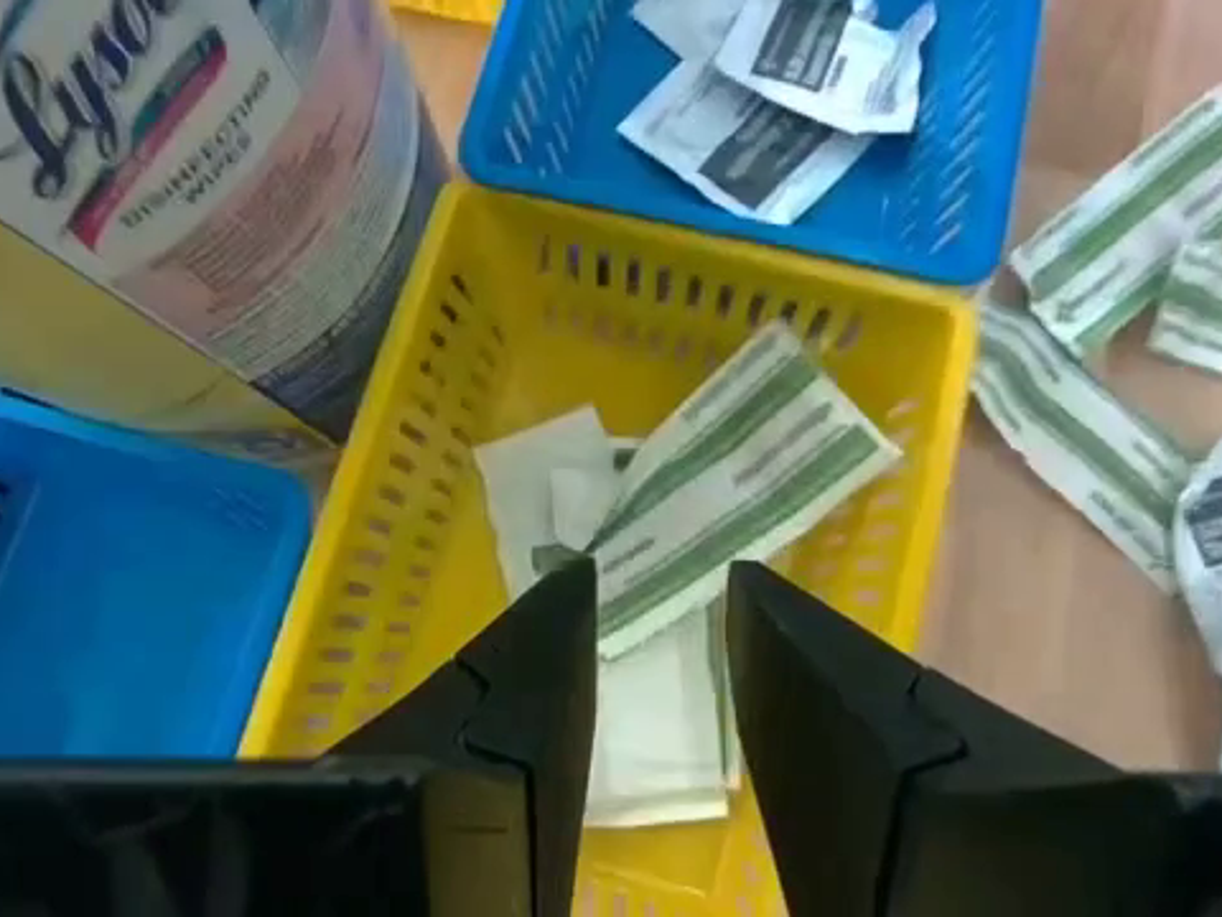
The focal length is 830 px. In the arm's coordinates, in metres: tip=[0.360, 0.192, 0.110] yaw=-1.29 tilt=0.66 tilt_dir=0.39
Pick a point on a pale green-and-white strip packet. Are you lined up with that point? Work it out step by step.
Pale green-and-white strip packet: pixel (1213, 169)
Spot straight below the gripper: (674, 662)
Gap right in the picture ≈ 0.153 m
Gap up in the picture ≈ 0.132 m
Picture right, in the arm's axes = (cos(yaw), sin(yaw)) = (cos(-1.29), sin(-1.29)) = (0.277, -0.961)
Picture up, in the arm's axes = (-sin(yaw), cos(yaw)) = (0.961, 0.277)
Move = gap right * picture right + gap up * picture up = 0.153 * (0.277, -0.961) + 0.132 * (0.961, 0.277) = (0.169, -0.110) m
Goal = tip + move = (0.360, 0.192) + (0.169, -0.110) = (0.529, 0.082) m
Distance to move = sqrt(0.169^2 + (-0.110)^2) = 0.202 m
Lined up (within 0.02 m)? 0.202 >= 0.02, so no
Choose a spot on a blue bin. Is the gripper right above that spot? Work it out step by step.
Blue bin: pixel (912, 212)
Spot straight below the gripper: (674, 662)
Gap right in the picture ≈ 0.062 m
Gap up in the picture ≈ 0.108 m
Picture right, in the arm's axes = (cos(yaw), sin(yaw)) = (cos(-1.29), sin(-1.29)) = (0.277, -0.961)
Picture up, in the arm's axes = (-sin(yaw), cos(yaw)) = (0.961, 0.277)
Move = gap right * picture right + gap up * picture up = 0.062 * (0.277, -0.961) + 0.108 * (0.961, 0.277) = (0.121, -0.030) m
Goal = tip + move = (0.360, 0.192) + (0.121, -0.030) = (0.481, 0.162) m
Distance to move = sqrt(0.121^2 + (-0.030)^2) = 0.125 m
Lined up (within 0.02 m)? 0.125 >= 0.02, so no
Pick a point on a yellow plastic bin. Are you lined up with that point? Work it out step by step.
Yellow plastic bin: pixel (574, 306)
Spot straight below the gripper: (674, 662)
Gap right in the picture ≈ -0.023 m
Gap up in the picture ≈ 0.086 m
Picture right, in the arm's axes = (cos(yaw), sin(yaw)) = (cos(-1.29), sin(-1.29)) = (0.277, -0.961)
Picture up, in the arm's axes = (-sin(yaw), cos(yaw)) = (0.961, 0.277)
Move = gap right * picture right + gap up * picture up = -0.023 * (0.277, -0.961) + 0.086 * (0.961, 0.277) = (0.076, 0.046) m
Goal = tip + move = (0.360, 0.192) + (0.076, 0.046) = (0.436, 0.238) m
Distance to move = sqrt(0.076^2 + 0.046^2) = 0.089 m
Lined up (within 0.02 m)? 0.089 >= 0.02, so no
